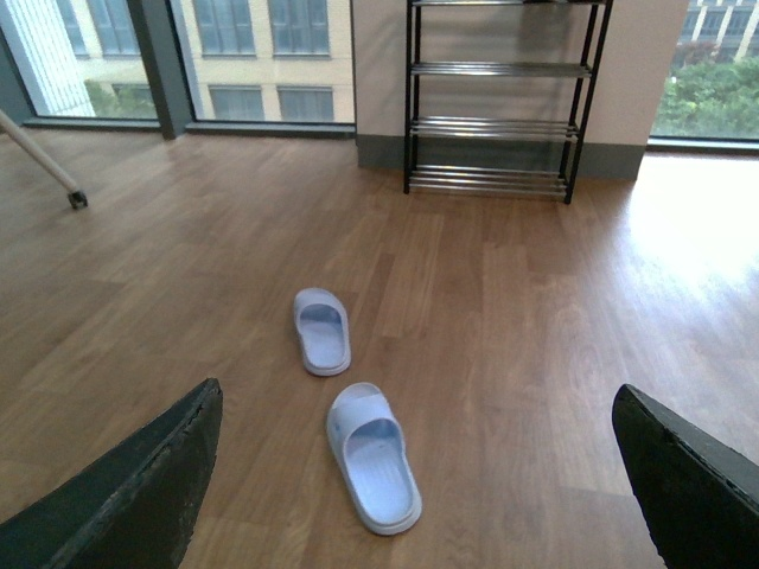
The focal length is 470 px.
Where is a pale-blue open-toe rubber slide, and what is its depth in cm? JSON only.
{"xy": [364, 433], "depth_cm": 70.7}
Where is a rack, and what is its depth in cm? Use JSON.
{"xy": [554, 183], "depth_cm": 166.3}
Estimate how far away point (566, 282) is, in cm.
112.0
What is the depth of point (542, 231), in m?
1.360
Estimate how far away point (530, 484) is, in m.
0.664
